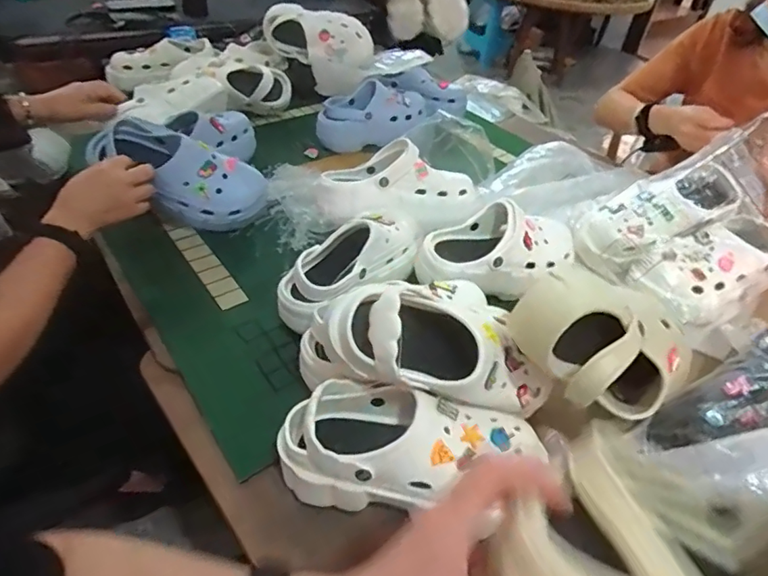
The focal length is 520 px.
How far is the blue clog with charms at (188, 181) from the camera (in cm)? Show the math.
Endpoints: (91, 138), (261, 212)
Actual span: about 29.0 cm
Apparent span = sqrt((261 - 91)^2 + (212 - 138)^2) = 185 px
Distance = focal length * actual span / apparent span = 520 * 29.0 / 185 = 81.5 cm
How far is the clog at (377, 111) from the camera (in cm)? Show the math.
Endpoints: (322, 145), (422, 96)
Actual span: about 23.8 cm
Apparent span = sqrt((422 - 322)^2 + (145 - 96)^2) = 111 px
Distance = focal length * actual span / apparent span = 520 * 23.8 / 111 = 111.5 cm
